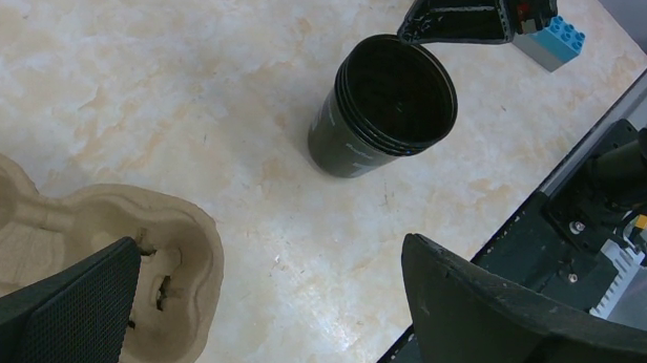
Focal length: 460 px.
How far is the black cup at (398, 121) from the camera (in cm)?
32.9
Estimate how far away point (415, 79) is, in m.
0.344
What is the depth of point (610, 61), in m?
0.584
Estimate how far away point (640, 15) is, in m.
0.646
